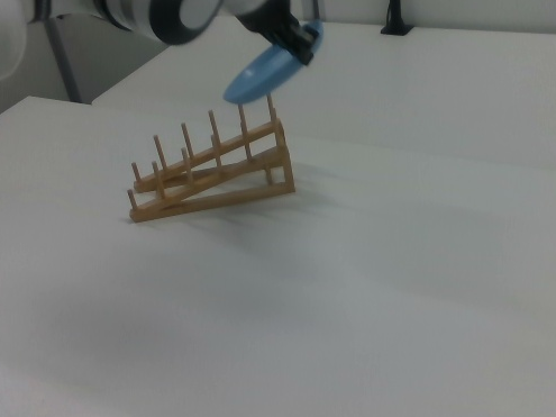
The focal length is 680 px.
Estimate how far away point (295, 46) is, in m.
0.97
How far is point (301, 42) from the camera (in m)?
0.92
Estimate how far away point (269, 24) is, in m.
0.88
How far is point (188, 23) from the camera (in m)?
0.74
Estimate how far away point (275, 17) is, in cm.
87.7
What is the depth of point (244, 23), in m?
0.89
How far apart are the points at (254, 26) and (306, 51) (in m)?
0.09
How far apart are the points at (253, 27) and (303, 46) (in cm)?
7.4
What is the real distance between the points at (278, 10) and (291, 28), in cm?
4.0
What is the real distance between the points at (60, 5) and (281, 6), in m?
0.27
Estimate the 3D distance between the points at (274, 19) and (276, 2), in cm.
2.3
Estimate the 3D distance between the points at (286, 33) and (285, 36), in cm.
1.8
